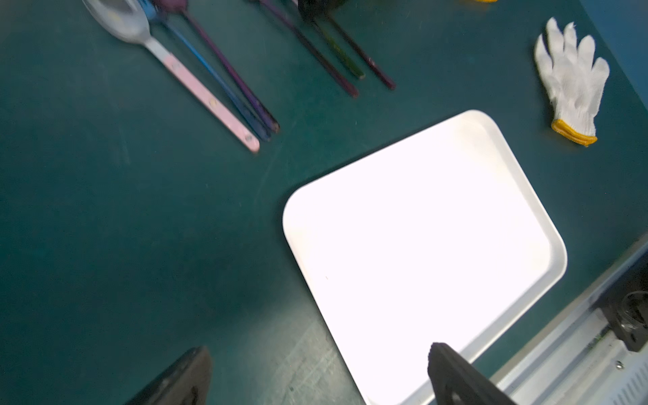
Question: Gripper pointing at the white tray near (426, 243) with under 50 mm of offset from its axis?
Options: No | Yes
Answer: No

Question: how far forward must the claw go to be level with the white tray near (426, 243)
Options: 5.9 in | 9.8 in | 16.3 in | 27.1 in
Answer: 5.9 in

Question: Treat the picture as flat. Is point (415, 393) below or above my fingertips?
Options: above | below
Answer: below

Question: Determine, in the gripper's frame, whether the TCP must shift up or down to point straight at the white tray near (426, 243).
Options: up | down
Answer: down

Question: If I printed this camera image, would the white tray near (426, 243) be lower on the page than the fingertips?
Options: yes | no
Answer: no

